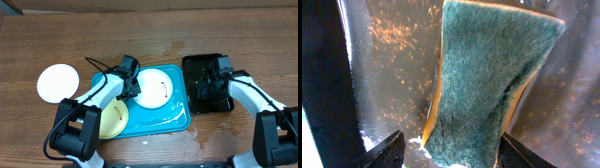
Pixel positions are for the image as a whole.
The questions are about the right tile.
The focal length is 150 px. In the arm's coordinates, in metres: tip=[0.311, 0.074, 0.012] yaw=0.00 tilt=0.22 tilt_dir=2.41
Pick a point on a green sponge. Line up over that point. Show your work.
Green sponge: pixel (488, 88)
Where the gripper would land: (451, 132)
Offset right in the image ~ 0.022 m
Offset up in the image ~ 0.032 m
Image right, in the arm's axes = (cos(yaw), sin(yaw)) = (cos(0.00), sin(0.00)) = (1.000, 0.000)
Image up, in the arm's axes = (-sin(yaw), cos(yaw)) = (0.000, 1.000)
Move = offset right * image right + offset up * image up = 0.022 * (1.000, 0.000) + 0.032 * (0.000, 1.000) = (0.022, 0.032) m
Target = tip + move = (0.311, 0.074) + (0.022, 0.032) = (0.333, 0.106) m
Length of the move = sqrt(0.022**2 + 0.032**2) = 0.039 m
Lined up to begin with (within 0.02 m)? 0.039 >= 0.02, so no
